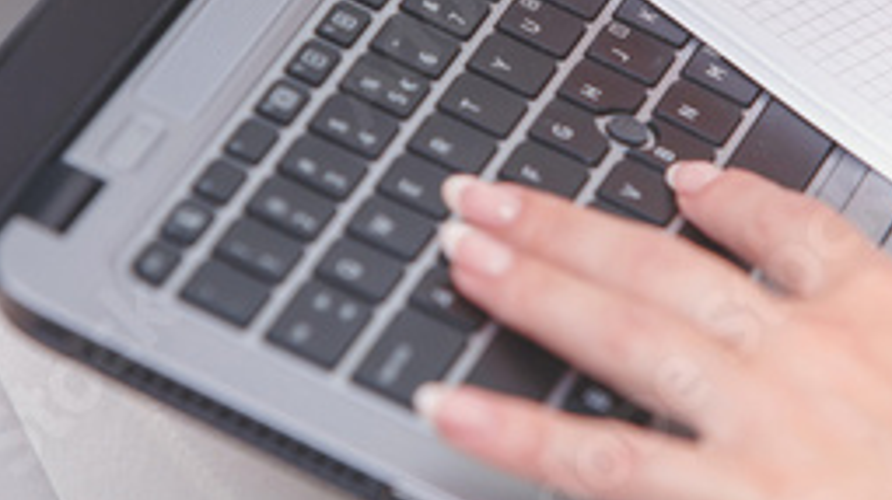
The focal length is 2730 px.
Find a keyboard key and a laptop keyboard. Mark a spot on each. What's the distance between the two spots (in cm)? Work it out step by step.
Keyboard key: at (411, 358), depth: about 51.6 cm
Laptop keyboard: at (435, 113), depth: about 55.7 cm
Difference across the image: about 4.4 cm
Depth difference = 55.7 - 51.6 = 4.1 cm
Distance = sqrt(difference across the image^2 + depth difference^2) = sqrt(4.4^2 + 4.1^2) = 6.0 cm
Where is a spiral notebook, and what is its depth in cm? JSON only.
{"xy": [848, 8], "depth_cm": 60.1}
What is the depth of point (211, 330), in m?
0.514
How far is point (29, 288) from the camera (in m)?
0.519
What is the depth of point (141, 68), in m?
0.561
